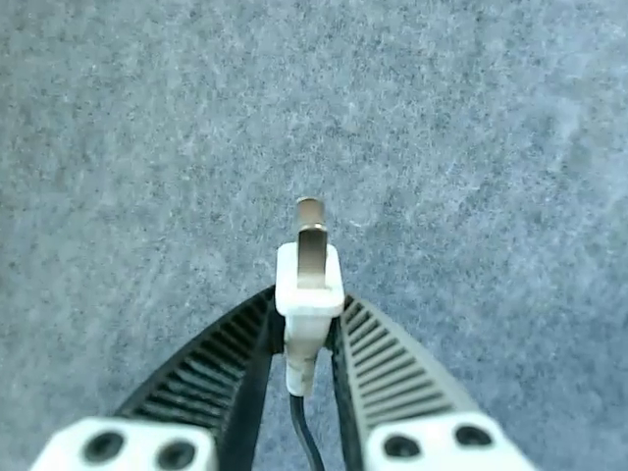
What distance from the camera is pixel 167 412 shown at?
8.4 centimetres

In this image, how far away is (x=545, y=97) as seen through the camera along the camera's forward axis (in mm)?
184

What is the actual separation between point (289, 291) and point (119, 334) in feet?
0.471

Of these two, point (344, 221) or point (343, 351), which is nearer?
point (343, 351)

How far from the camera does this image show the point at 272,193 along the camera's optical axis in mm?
203

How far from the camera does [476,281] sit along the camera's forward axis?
183mm

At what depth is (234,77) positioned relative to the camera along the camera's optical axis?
21.3 centimetres

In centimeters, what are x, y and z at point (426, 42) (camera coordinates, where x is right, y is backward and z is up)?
(5.0, -19.5, 8.6)

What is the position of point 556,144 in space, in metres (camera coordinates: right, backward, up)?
(0.099, -0.182, 0.038)

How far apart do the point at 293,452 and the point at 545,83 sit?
0.618 ft

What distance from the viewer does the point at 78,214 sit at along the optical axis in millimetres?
226

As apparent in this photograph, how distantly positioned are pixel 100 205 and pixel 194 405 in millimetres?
168

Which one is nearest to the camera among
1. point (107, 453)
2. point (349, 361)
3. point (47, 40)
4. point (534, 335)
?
point (107, 453)

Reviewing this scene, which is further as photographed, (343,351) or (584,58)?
(584,58)

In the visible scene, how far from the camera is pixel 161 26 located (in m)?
0.225

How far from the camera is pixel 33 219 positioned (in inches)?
9.11

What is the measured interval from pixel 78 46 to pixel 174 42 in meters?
0.057

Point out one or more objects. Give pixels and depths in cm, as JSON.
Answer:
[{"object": "white plug", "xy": [309, 281], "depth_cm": 10.6}]
